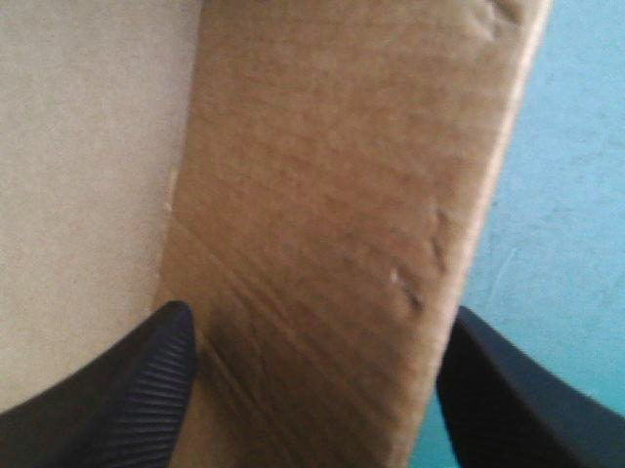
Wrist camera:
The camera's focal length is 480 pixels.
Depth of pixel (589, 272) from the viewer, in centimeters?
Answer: About 17.9 centimeters
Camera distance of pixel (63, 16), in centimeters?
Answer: About 16.3 centimeters
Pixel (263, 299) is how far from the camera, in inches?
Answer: About 4.5 inches
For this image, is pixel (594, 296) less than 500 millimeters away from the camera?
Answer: Yes
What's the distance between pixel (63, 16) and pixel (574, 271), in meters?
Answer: About 0.201 meters
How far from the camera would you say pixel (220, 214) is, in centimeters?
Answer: About 13.7 centimeters
